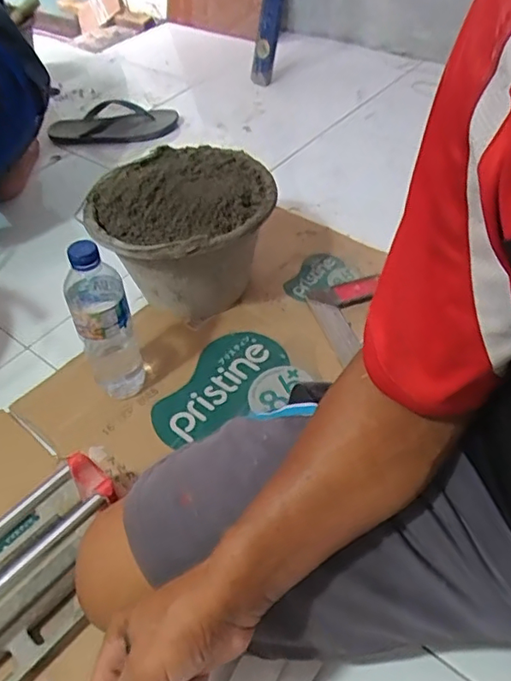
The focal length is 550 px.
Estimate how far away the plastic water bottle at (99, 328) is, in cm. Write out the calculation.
Opposite edges: (77, 240), (129, 398)
Actual size ≈ 19.7 cm
Size in pixels = √((129 − 77)² + (398 − 240)²) = 166 px
Distance from the camera = focal length × actual size / size in pixels = 550 × 19.7 / 166 = 65.3 cm
